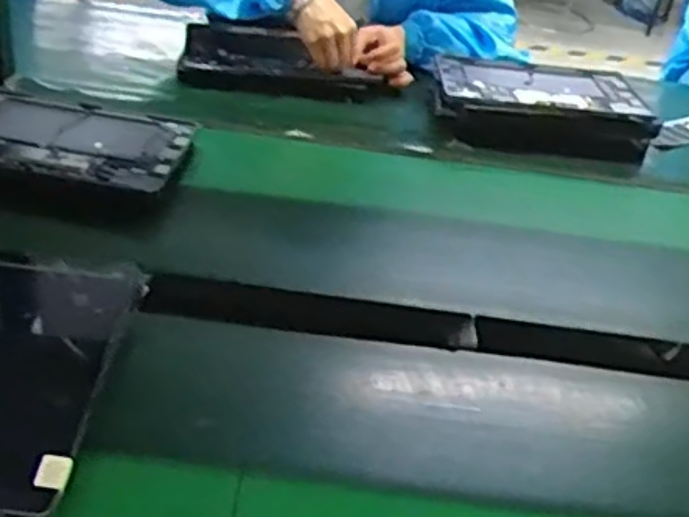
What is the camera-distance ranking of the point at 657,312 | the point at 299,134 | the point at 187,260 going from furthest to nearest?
the point at 299,134
the point at 657,312
the point at 187,260

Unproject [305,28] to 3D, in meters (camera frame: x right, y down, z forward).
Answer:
(-0.047, -0.276, 1.041)

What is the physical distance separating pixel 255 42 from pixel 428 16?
259 millimetres

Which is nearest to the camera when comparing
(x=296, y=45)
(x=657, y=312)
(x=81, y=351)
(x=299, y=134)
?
(x=81, y=351)

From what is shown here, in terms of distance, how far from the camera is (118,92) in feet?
3.46

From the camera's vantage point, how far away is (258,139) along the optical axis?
97.5 cm

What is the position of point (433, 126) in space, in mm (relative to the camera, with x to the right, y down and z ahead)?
(113, -168, 1112)

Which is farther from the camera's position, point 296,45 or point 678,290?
point 296,45

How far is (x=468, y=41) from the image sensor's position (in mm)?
1244

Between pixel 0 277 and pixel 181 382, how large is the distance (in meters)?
0.17

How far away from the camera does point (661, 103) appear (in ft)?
4.85

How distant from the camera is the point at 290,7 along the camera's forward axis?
106.2 cm

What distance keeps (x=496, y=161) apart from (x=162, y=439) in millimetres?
566

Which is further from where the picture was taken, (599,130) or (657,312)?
(599,130)

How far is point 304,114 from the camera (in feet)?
3.45

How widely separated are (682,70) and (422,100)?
57.4cm

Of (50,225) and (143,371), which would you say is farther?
(50,225)

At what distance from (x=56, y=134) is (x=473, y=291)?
0.46m

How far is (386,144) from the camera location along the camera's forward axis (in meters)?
1.03

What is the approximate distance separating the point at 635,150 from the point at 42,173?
2.229ft

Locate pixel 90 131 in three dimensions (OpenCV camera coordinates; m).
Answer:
(-0.273, -0.136, 0.923)

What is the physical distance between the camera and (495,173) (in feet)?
3.28

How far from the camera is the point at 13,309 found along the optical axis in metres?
0.66
